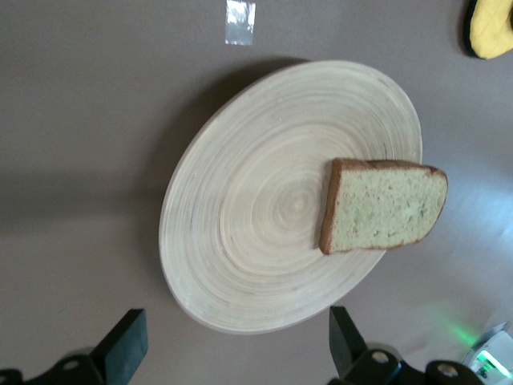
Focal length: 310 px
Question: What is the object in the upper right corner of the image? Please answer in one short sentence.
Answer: It is a partly visible yellow object with a black edge.

Question: Along the approach vector, what's the offset from the TCP to the plate near (264, 217)? Answer in centimeters. Digits only.
Answer: 15.6

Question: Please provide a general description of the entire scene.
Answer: A slice of bread rests near the edge of a round, pale plate with a pattern of concentric rings, which sits on a grey surface. Two dark gripper fingers are visible at the bottom, and a glowing green light appears at the lower right. A small piece of shiny, clear material lies near the top, and part of a yellow and black object is visible in the upper right corner.

Question: how far forward along the tool axis is the bread near (384, 207) relative to the finger tips
Answer in centimeters. Digits only.
Answer: 18.2

Question: Relative to my gripper, is the plate near (264, 217) on the left or the right?
Answer: right

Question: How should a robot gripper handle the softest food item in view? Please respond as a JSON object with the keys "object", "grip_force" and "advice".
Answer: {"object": "slice of bread", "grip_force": "low", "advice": "Grasp it gently by the crust edges and avoid squeezing, as it may crush or tear."}

